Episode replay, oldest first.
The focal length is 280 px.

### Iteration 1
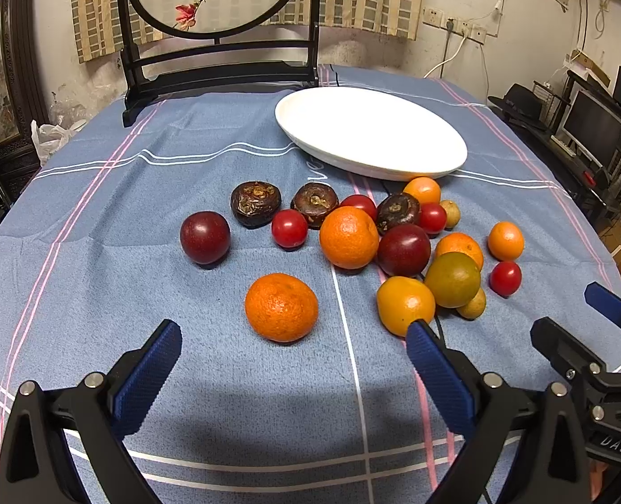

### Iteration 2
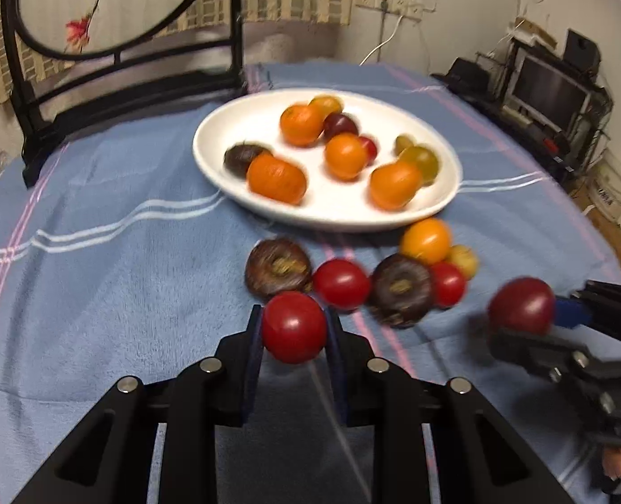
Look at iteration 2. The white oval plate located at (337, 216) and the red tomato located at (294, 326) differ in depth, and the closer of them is the red tomato.
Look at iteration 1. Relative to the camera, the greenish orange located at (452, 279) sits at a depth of 15.8 centimeters.
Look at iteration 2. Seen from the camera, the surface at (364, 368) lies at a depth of 8.1 centimeters.
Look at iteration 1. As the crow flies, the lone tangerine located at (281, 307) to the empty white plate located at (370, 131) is 30.3 centimeters.
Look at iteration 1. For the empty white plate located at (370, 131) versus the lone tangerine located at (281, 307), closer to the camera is the lone tangerine.
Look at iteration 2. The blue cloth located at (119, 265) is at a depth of 16.2 centimeters.
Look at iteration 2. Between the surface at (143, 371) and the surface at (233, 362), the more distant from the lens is the surface at (143, 371).
